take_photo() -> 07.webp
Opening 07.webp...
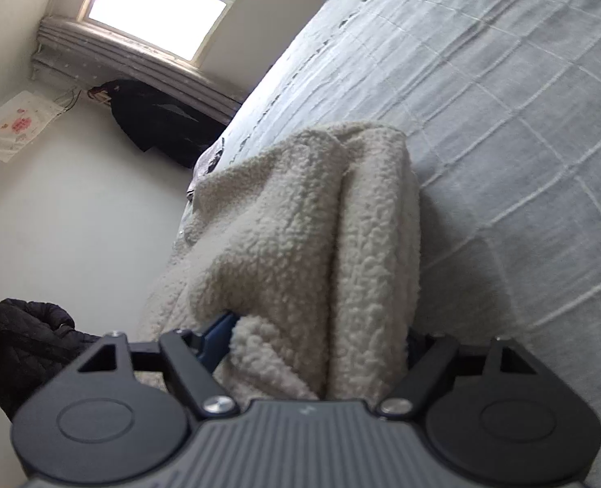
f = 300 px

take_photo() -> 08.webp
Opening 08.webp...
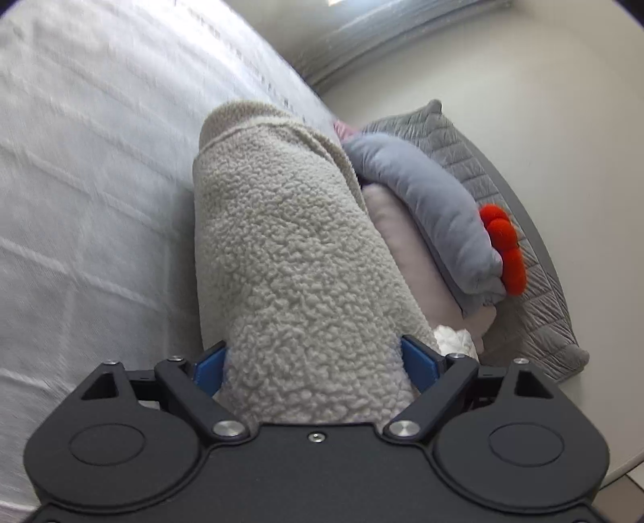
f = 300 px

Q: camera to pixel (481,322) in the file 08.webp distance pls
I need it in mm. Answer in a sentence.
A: Pixel (481,322) in the file 08.webp is at a depth of 858 mm.
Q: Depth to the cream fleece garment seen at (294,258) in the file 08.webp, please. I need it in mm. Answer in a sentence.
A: The camera depth at the cream fleece garment seen at (294,258) in the file 08.webp is 136 mm.
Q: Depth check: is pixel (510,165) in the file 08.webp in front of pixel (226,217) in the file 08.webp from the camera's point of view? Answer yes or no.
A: No
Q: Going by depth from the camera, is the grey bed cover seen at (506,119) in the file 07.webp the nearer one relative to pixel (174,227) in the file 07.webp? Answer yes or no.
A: Yes
